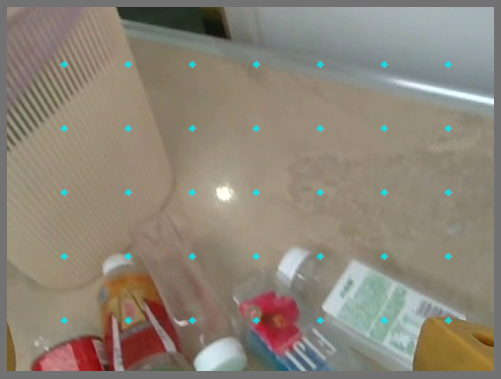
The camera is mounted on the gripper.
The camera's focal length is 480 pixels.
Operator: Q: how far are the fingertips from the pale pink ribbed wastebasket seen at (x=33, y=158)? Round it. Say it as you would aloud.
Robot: twelve inches
